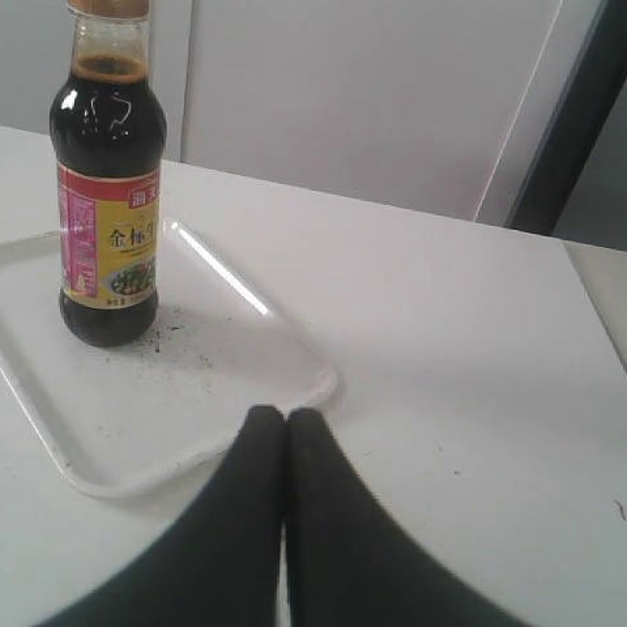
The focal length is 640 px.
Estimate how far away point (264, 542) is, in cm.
7.5
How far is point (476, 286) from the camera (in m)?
0.592
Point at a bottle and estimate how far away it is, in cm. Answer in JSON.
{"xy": [106, 114], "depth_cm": 35.1}
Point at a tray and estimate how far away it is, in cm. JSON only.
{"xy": [128, 417], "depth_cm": 39.9}
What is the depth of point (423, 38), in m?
0.962
